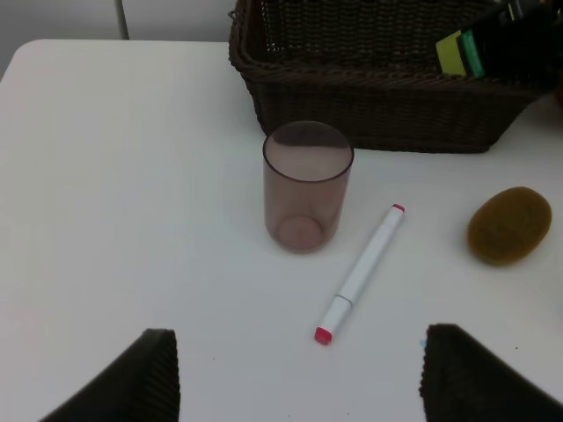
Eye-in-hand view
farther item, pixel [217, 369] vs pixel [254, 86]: Pixel [254, 86].
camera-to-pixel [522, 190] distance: 47.1 centimetres.
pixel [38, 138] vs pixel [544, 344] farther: Pixel [38, 138].
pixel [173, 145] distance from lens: 55.9 centimetres.
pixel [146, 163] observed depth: 53.9 centimetres.
